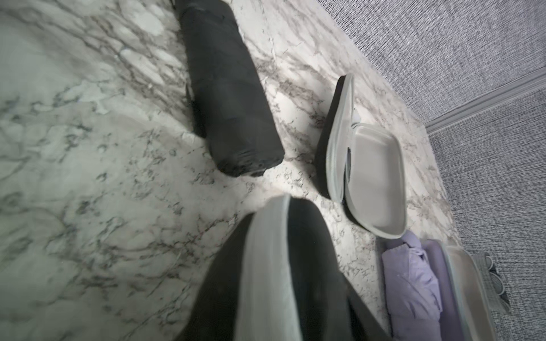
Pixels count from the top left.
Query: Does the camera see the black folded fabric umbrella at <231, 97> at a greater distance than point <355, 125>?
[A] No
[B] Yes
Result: A
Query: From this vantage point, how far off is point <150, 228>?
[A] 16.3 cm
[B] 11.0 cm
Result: B
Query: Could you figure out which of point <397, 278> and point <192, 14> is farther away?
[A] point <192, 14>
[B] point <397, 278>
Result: B
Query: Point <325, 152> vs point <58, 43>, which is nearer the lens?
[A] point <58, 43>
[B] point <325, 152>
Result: A
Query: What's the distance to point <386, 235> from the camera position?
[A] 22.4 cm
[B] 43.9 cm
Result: A
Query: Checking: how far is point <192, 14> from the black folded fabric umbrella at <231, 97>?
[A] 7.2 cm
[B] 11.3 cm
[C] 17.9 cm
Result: A
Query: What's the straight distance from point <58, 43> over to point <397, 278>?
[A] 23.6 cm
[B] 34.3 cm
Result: B
